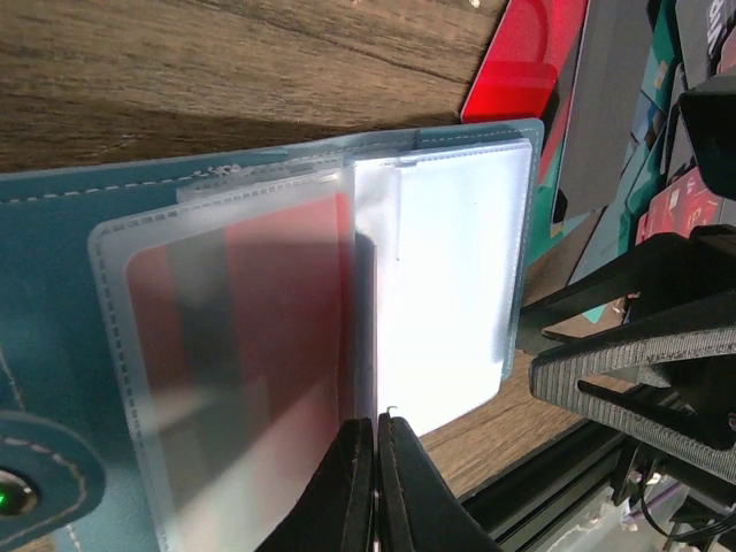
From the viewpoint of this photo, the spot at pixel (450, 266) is 13 centimeters away.
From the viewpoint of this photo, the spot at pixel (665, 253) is 17 centimeters away.
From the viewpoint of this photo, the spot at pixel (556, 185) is 18 centimeters away.
